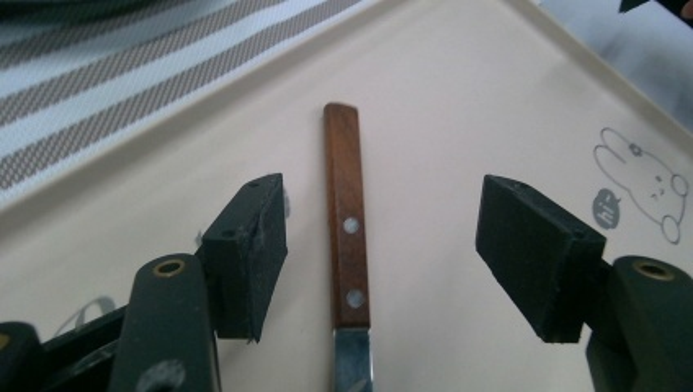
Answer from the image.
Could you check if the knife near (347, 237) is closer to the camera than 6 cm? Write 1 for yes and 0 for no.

0

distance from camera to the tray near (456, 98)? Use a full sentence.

Looking through the camera, the tray near (456, 98) is about 20.6 cm away.

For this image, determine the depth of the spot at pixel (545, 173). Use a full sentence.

Looking through the camera, the spot at pixel (545, 173) is about 20.2 cm away.

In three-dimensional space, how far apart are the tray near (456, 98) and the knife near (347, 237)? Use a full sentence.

Going straight from the tray near (456, 98) to the knife near (347, 237) covers 12.0 cm.

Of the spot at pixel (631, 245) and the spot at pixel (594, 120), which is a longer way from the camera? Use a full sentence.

When the spot at pixel (631, 245) and the spot at pixel (594, 120) are compared by camera distance, the farther is the spot at pixel (594, 120).

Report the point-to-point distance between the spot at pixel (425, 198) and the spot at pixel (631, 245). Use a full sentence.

The vector from the spot at pixel (425, 198) to the spot at pixel (631, 245) has a length of 13.1 cm.

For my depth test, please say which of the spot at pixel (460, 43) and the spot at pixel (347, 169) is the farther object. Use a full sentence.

Between the spot at pixel (460, 43) and the spot at pixel (347, 169), the object deeper in the scene is the spot at pixel (460, 43).

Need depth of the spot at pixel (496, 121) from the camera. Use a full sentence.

The camera's distance to the spot at pixel (496, 121) comes out to 20.8 cm.

